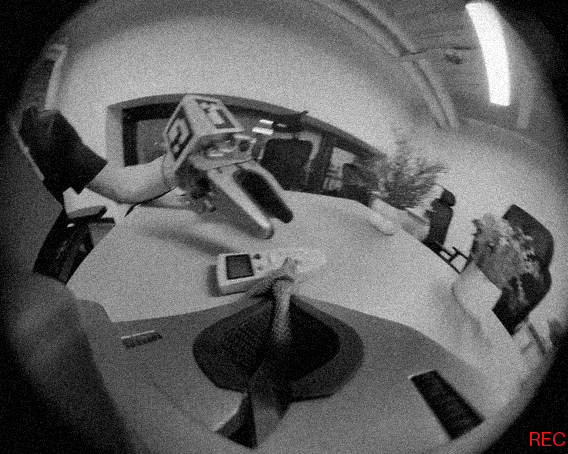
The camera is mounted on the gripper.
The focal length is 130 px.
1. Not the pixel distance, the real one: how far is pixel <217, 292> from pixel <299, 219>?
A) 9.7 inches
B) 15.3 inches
A) 9.7 inches
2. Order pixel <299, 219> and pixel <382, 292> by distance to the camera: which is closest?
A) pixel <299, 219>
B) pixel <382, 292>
B) pixel <382, 292>
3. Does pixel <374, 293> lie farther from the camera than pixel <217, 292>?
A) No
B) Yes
B) Yes
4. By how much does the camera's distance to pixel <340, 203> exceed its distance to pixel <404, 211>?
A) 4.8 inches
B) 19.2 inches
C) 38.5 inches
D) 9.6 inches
D) 9.6 inches
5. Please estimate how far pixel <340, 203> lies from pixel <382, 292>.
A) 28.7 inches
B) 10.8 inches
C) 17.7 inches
C) 17.7 inches
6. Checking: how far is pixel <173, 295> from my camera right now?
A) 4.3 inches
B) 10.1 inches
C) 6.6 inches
A) 4.3 inches
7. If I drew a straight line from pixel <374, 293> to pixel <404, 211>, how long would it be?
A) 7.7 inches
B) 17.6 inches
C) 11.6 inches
C) 11.6 inches
